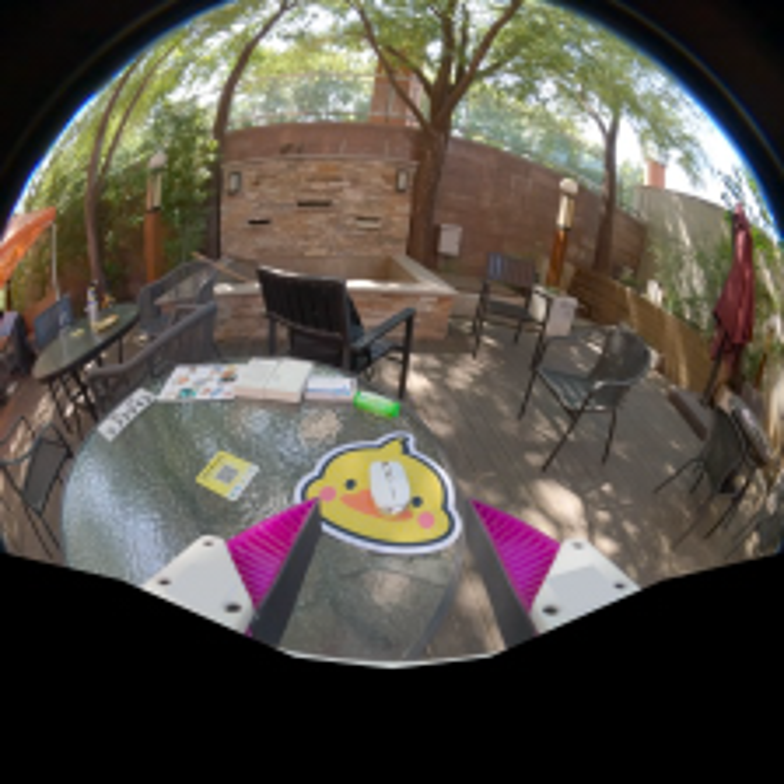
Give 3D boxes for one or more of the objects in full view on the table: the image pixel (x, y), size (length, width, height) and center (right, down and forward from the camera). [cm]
1. yellow duck mouse pad: [383, 495], [23.1, 22.0, 2.9], [-1.4, 14.6, 43.4] cm

